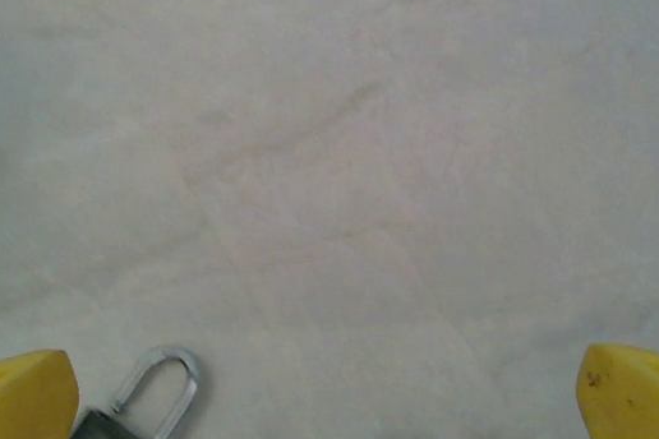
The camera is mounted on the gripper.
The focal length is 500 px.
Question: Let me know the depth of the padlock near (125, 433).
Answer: 16.1 centimeters

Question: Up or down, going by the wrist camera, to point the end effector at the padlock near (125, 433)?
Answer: down

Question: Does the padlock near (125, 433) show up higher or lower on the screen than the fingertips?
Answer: lower

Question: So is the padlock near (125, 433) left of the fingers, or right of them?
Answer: left

